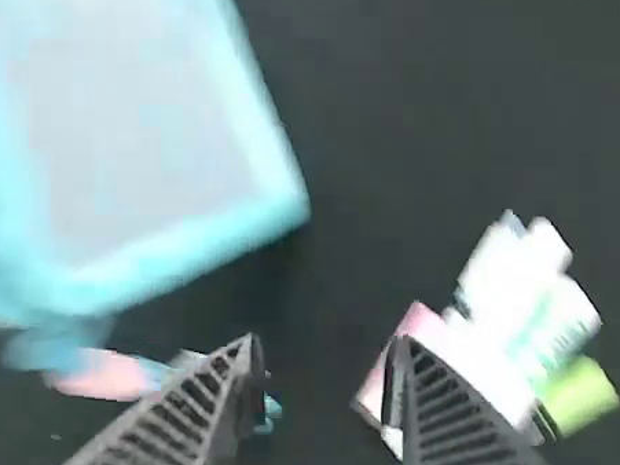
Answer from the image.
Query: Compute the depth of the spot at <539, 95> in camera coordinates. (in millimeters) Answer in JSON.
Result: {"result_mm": 375}
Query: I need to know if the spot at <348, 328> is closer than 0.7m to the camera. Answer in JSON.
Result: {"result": true}
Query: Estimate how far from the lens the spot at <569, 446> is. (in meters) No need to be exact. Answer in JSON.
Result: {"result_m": 0.30}
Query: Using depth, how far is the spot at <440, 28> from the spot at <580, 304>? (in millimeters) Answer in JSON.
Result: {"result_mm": 184}
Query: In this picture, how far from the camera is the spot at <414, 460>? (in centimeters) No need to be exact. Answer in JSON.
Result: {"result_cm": 9}
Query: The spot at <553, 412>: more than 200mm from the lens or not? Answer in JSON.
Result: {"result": true}
